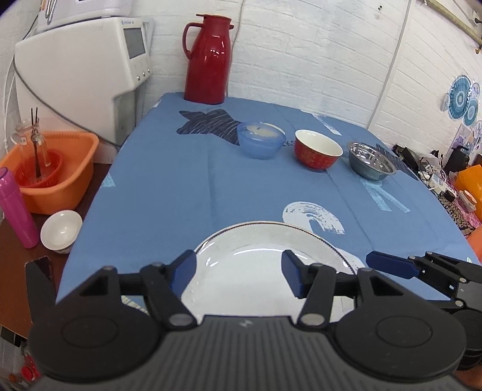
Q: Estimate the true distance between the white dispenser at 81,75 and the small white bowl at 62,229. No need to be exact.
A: Approximately 410 millimetres
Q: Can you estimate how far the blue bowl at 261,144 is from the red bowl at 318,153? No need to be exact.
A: Approximately 112 millimetres
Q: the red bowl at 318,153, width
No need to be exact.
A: Approximately 93 millimetres
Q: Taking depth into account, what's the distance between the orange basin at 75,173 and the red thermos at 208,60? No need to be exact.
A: Approximately 489 millimetres
